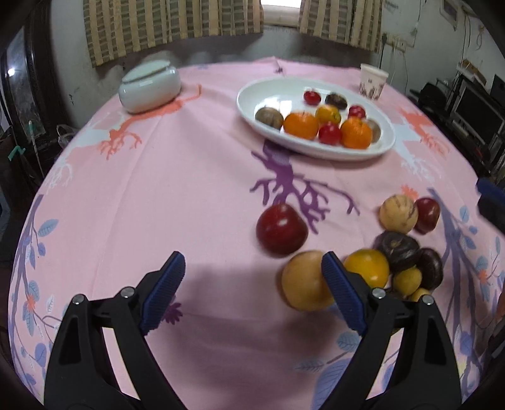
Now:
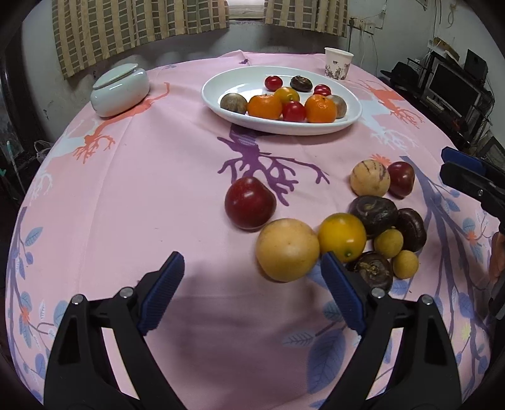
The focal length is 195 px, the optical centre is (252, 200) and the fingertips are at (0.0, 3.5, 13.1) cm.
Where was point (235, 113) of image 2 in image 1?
[270, 128]
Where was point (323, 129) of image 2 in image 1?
[358, 156]
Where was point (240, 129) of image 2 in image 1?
[274, 145]
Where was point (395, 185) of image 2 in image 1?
[421, 221]
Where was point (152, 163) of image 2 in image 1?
[180, 170]
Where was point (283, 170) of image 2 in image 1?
[316, 197]
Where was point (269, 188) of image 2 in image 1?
[301, 215]
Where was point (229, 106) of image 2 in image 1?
[264, 120]
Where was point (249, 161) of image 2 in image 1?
[283, 183]
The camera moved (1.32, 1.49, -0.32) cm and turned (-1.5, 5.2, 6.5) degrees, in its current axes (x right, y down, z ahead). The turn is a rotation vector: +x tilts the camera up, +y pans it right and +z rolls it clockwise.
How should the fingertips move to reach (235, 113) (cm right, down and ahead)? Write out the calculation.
Same point in image 1: (270, 128)
Lens distortion: too large to triangulate
Estimated depth: about 20.3 cm
Right of the camera: about -1.9 cm
Down from the camera: about -9.8 cm
From the fingertips = (right, down, depth) - fingertips = (-1.9, -9.8, 20.3) - (0.0, 3.5, 13.1) = (-1.9, -13.3, 7.2) cm
Between the fingers? no
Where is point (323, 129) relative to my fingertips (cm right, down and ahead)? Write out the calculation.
Same point in image 1: (358, 156)
Lens distortion: large, but it mostly cancels out here
Corrected for the turn = (358, 156) rotated by (1.5, -5.2, -6.5) degrees = (331, 142)
Parallax in y = 142 - 129 = 13 px
Pixels from centre = 142 - 200 = -58 px
Depth = (focal length * move down - pixels from centre * move ahead) / parallax = (195 * 1.49 - (-58) * (-0.32)) / 13 = (290.55 - 18.56) / 13 = 271.99 / 13 = 20.9 cm
Right of the camera: about 8.5 cm
Down from the camera: about -8.4 cm
From the fingertips = (right, down, depth) - fingertips = (8.5, -8.4, 20.9) - (0.0, 3.5, 13.1) = (8.5, -11.9, 7.8) cm
Between the fingers? no
